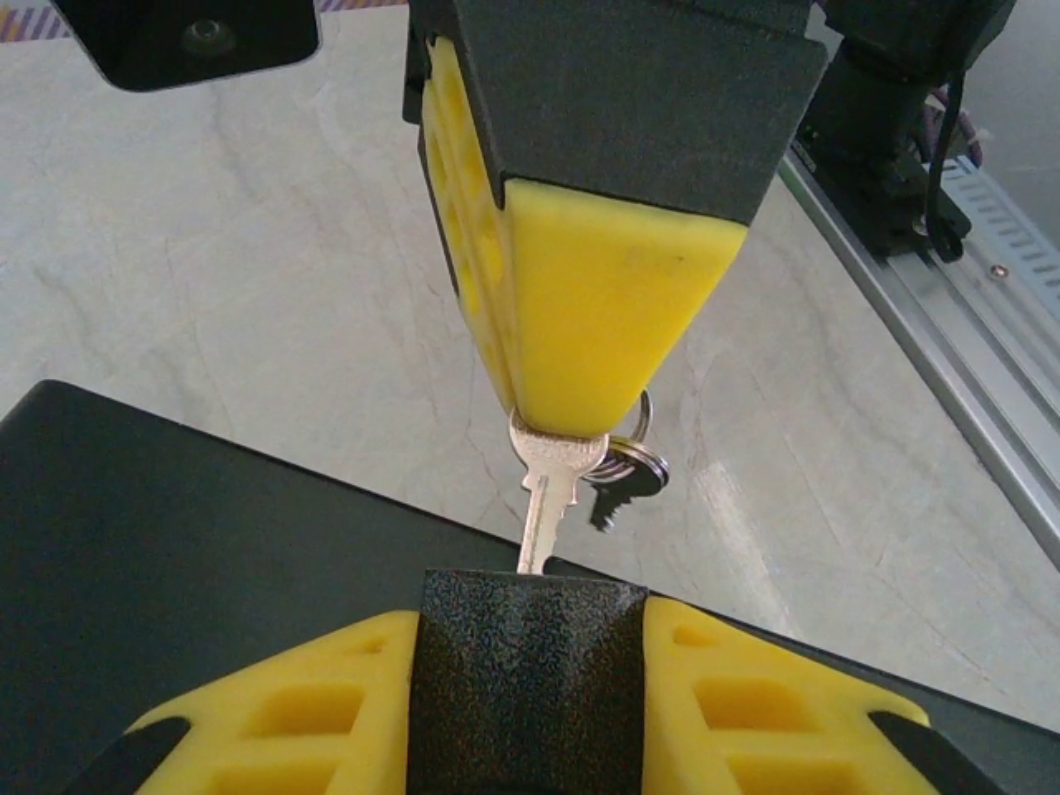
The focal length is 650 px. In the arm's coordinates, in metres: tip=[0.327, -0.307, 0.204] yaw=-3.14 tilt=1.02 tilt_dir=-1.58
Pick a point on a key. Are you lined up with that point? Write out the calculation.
Key: at (557, 459)
Spot straight below the gripper: (526, 645)
Gap right in the image: about 0.005 m
Gap up in the image: about 0.028 m
Image right, in the arm's axes = (cos(yaw), sin(yaw)) = (cos(-3.14), sin(-3.14)) = (-1.000, -0.002)
Image up, in the arm's axes = (-sin(yaw), cos(yaw)) = (0.002, -1.000)
Move = gap right * image right + gap up * image up = 0.005 * (-1.000, -0.002) + 0.028 * (0.002, -1.000) = (-0.005, -0.028) m
New position = tip + move = (0.327, -0.307) + (-0.005, -0.028) = (0.322, -0.335) m
Length of the move = sqrt((-0.005)^2 + (-0.028)^2) = 0.028 m
Lined up (within 0.02 m)? 0.028 >= 0.02, so no
